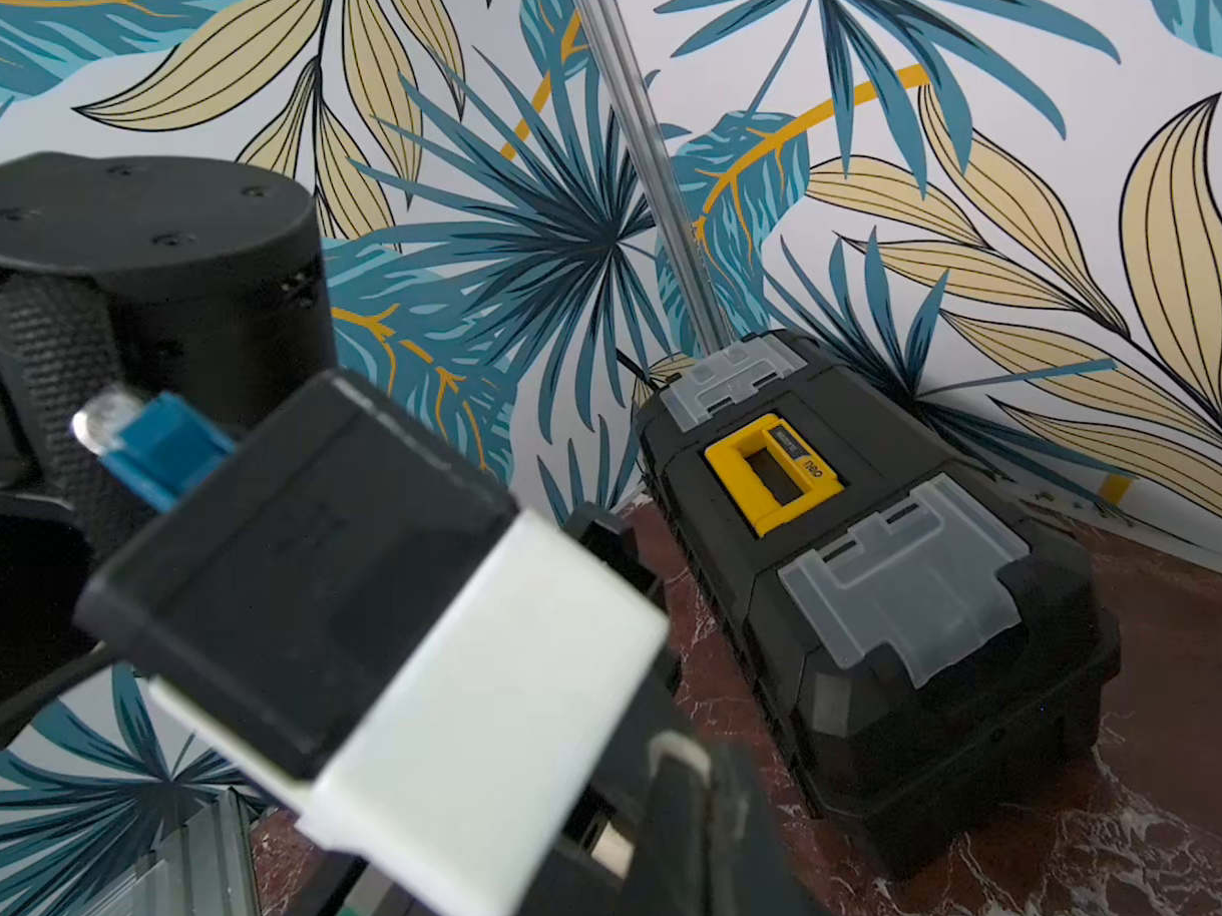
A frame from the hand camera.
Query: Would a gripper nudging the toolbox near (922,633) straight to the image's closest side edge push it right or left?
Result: right
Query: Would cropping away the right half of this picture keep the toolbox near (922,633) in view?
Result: no
